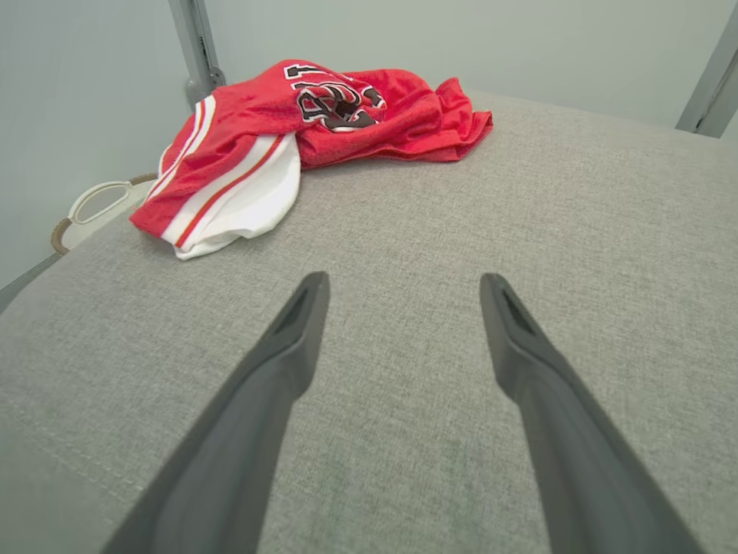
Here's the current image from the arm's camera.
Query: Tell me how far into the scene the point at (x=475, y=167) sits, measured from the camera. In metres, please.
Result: 0.279 m
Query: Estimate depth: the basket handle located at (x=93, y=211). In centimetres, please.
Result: 64.0 cm
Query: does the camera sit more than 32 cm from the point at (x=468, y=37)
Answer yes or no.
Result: yes
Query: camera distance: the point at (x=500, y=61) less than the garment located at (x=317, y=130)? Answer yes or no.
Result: no
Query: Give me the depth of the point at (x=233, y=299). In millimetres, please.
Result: 204 mm
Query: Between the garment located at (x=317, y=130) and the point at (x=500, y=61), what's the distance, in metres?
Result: 0.533 m
